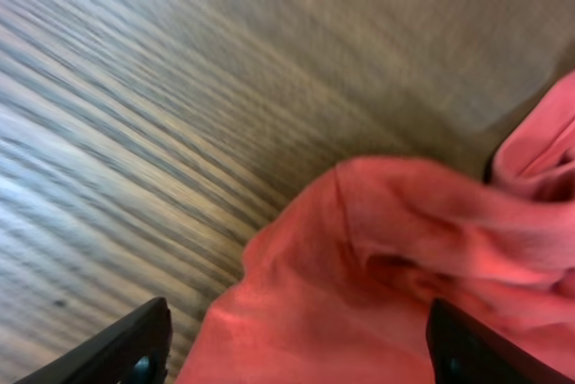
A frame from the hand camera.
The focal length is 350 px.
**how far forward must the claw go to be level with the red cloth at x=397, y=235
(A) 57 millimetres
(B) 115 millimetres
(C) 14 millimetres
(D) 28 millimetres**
(D) 28 millimetres

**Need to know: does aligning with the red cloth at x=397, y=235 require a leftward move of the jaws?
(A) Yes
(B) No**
(B) No

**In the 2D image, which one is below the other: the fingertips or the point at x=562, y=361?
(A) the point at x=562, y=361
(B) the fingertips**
(A) the point at x=562, y=361

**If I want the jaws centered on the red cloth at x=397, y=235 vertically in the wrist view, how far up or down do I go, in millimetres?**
Up by 8 millimetres.

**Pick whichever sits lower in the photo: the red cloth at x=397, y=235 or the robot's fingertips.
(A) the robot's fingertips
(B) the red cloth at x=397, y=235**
(A) the robot's fingertips

